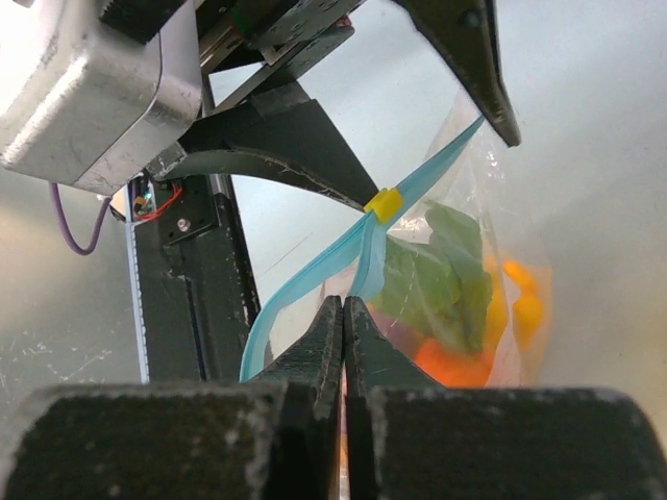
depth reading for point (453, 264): 204 millimetres
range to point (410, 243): 200 millimetres
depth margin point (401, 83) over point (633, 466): 466 millimetres
